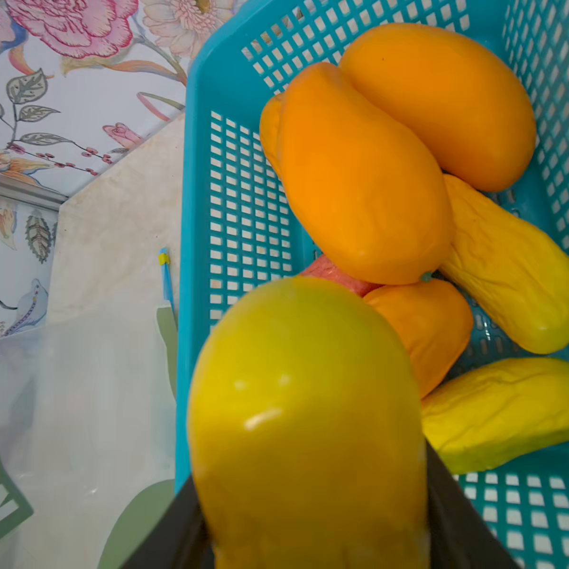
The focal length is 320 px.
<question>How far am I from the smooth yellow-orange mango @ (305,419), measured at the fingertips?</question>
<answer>0.045 meters</answer>
